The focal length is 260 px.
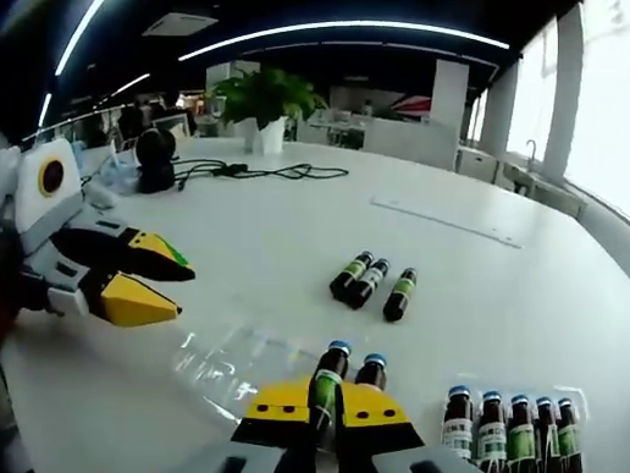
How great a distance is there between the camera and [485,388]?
0.441ft

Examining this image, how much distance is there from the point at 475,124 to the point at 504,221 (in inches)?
222.54

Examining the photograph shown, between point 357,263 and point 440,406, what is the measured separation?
15.4 centimetres

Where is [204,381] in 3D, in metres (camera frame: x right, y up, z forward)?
(-0.077, -0.095, 0.142)

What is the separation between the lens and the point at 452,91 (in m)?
4.091

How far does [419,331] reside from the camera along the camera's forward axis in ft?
0.627

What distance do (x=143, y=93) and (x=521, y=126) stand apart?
25.085 ft

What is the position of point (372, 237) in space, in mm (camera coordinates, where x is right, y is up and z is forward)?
(78, -1, 340)

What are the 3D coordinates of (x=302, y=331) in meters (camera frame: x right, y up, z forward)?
(-0.011, -0.074, 0.191)

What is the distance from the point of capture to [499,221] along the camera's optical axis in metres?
0.446

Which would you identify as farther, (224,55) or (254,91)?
(224,55)

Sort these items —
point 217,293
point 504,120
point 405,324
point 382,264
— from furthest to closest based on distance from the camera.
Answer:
1. point 504,120
2. point 382,264
3. point 217,293
4. point 405,324

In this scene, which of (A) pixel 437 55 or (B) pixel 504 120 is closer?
(B) pixel 504 120

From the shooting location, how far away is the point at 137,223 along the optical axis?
1.157 ft

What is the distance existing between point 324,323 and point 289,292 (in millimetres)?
48

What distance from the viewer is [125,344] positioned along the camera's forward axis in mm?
155

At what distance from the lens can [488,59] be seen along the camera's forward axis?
315.5cm

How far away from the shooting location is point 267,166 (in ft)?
2.233

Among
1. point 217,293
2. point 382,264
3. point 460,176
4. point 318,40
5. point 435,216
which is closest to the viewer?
point 217,293

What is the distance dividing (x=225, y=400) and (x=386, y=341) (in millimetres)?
127

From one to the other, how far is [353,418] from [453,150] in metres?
1.319

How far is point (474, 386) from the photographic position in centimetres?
13.8

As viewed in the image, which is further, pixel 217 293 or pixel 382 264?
pixel 382 264
